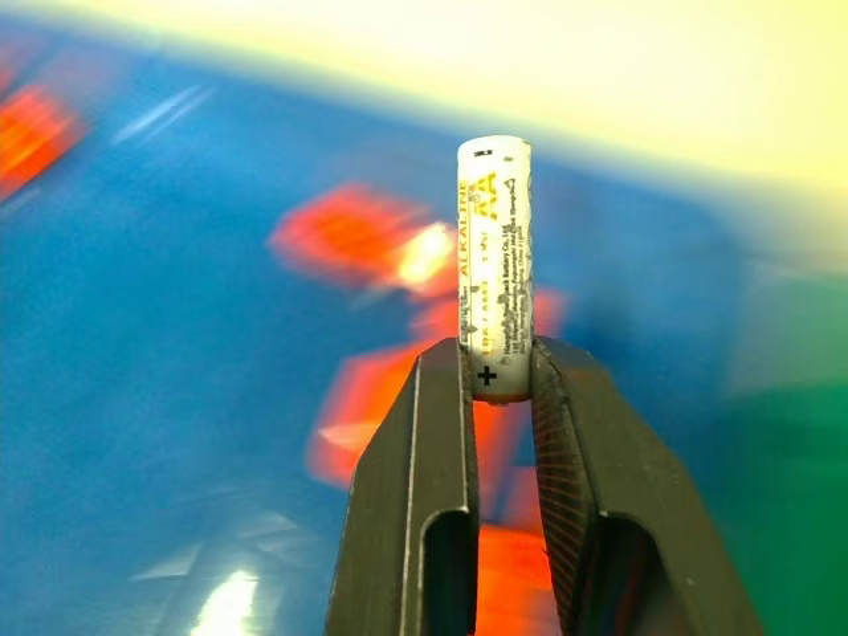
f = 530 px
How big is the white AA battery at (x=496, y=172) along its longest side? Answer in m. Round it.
0.05 m end to end.
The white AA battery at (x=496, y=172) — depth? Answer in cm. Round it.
I'd estimate 10 cm.
